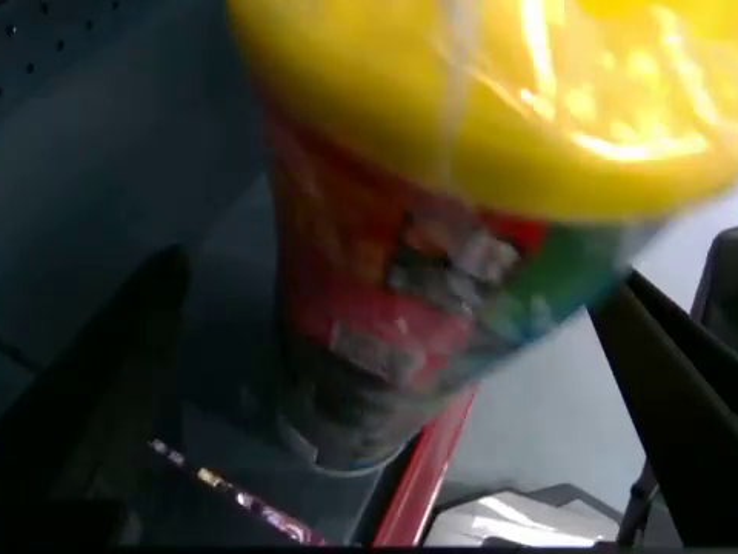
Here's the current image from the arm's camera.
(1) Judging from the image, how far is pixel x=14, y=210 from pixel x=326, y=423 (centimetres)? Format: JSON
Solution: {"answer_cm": 21.4}
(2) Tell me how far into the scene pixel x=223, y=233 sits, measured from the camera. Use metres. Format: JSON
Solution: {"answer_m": 0.269}
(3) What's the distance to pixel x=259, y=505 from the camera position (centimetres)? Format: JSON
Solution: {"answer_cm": 20.6}
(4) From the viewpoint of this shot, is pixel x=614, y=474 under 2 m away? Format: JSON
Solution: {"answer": true}
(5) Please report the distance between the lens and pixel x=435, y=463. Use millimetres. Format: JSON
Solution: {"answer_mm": 238}
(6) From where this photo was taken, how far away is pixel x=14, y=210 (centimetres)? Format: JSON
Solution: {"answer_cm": 25.6}
